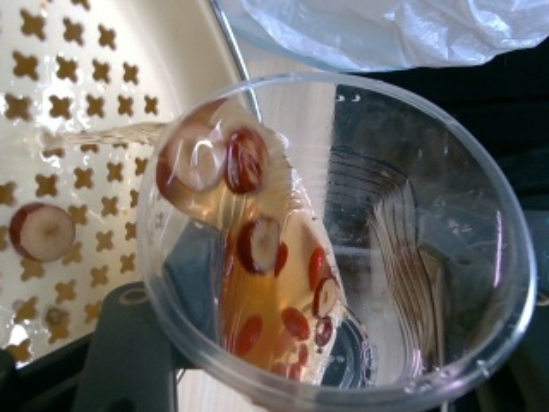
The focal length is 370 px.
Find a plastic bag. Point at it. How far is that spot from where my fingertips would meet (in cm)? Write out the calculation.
Where the fingertips would meet: at (305, 227), depth: about 11.2 cm
Plastic bag: at (343, 35), depth: about 23.5 cm
Ahead = object depth - fingertip depth = 23.5 - 11.2 = 12.3 cm
Right of the fingertips: about 3.4 cm
Down from the fingertips: about -11.4 cm
Total distance = sqrt(ahead^2 + right^2 + down^2) = sqrt(12.3^2 + 3.4^2 + (-11.4)^2) = 17.1 cm
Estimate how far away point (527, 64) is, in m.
1.393
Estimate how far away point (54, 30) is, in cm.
10.1
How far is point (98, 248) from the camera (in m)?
0.117
